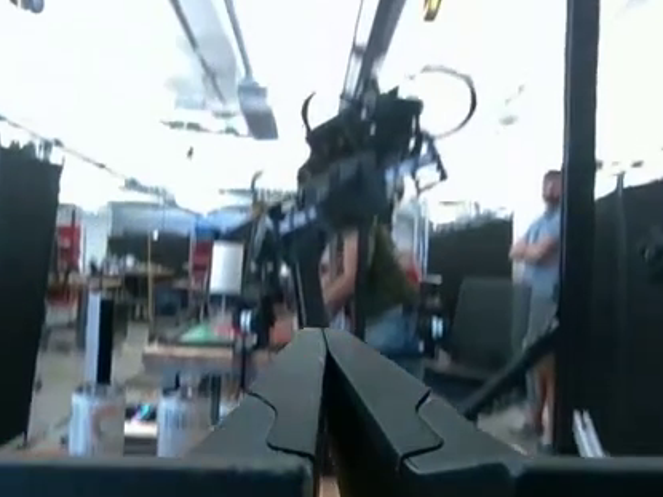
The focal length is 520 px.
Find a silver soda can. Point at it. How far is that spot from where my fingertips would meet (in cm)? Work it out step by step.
Where the fingertips would meet: pixel (329, 354), depth ≈ 11.0 cm
Silver soda can: pixel (98, 400), depth ≈ 54.3 cm
Ahead = object depth − fingertip depth = 54.3 − 11.0 = 43.3 cm
Right of the fingertips ≈ -20.2 cm
Down from the fingertips ≈ 12.5 cm
Total distance = √(ahead² + right² + down²) = √(43.3² + (-20.2)² + 12.5²) = 49.4 cm
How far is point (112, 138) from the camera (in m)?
5.313
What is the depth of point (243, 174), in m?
5.190
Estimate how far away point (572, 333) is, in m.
0.729
